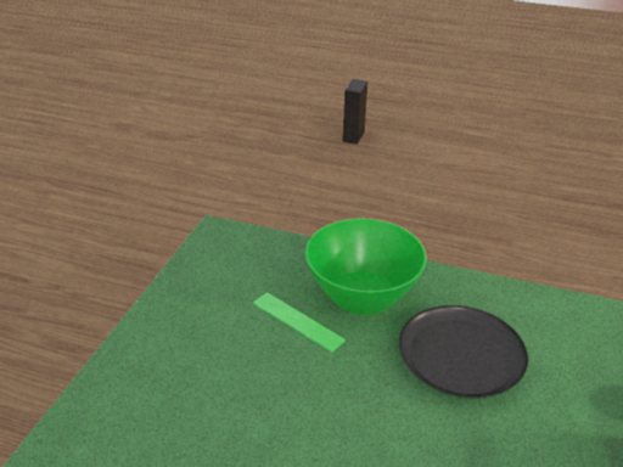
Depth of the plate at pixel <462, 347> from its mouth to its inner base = 0.016 m
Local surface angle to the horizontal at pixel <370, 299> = 66°
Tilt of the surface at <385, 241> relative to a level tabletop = 64°
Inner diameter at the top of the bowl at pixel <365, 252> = 0.190 m
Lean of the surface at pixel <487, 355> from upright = 90°
